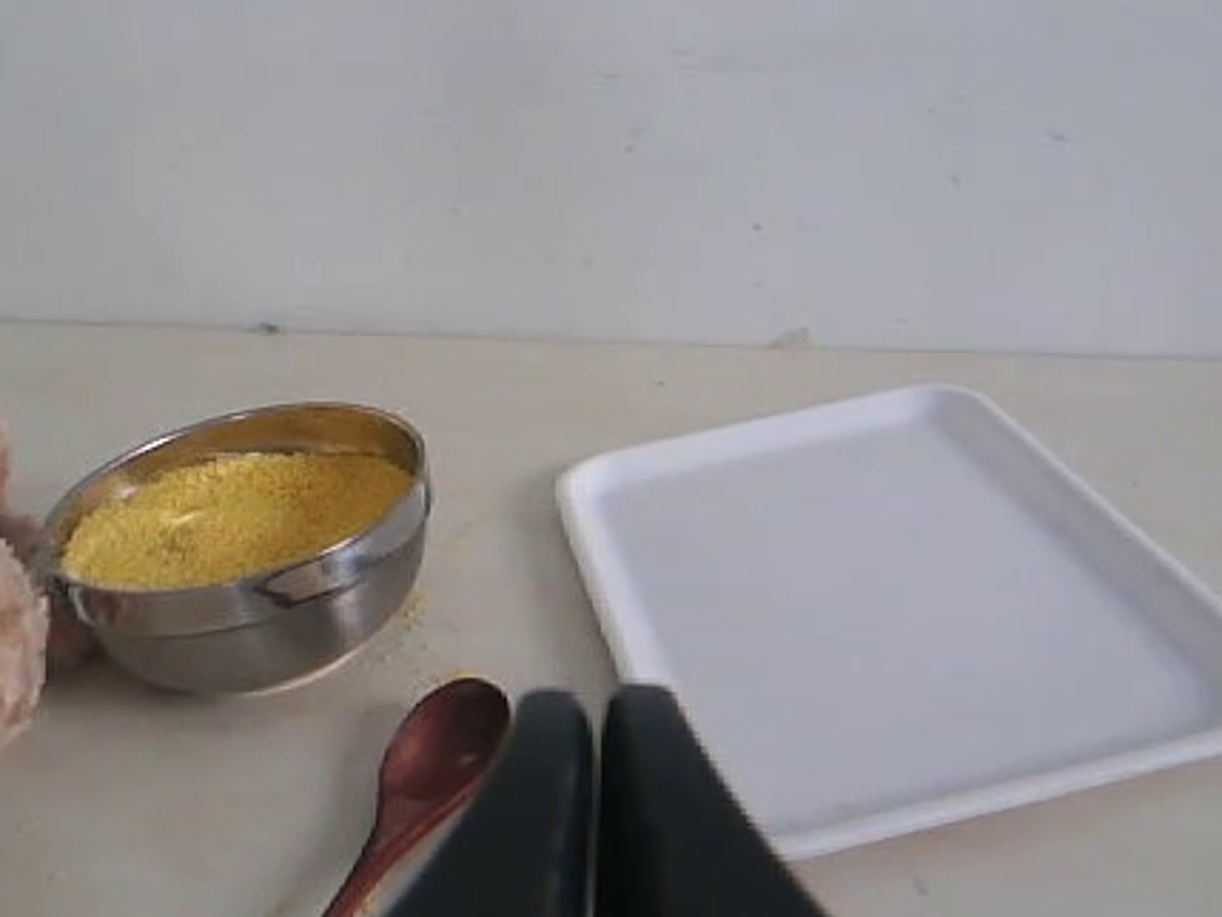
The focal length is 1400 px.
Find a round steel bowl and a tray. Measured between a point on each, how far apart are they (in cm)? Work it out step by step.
Round steel bowl: pixel (263, 630), depth: about 46.3 cm
Tray: pixel (910, 630), depth: about 49.2 cm
Offset in the image plane: about 21.9 cm
Depth offset = 49.2 - 46.3 = 2.9 cm
Straight-line distance = sqrt(offset in the image plane^2 + depth offset^2) = sqrt(21.9^2 + 2.9^2) = 22.1 cm
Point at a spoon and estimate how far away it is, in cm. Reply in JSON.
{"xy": [442, 750], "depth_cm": 45.9}
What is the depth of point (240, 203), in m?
0.796
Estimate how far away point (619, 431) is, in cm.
66.4
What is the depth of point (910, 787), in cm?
42.0
